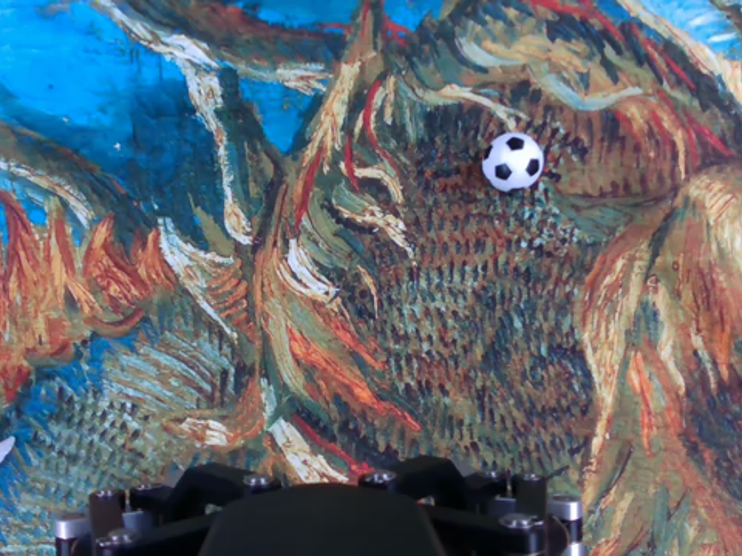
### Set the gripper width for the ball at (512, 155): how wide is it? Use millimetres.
35 millimetres wide.

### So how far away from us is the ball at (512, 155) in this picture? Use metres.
Roughly 0.419 metres from the viewpoint.

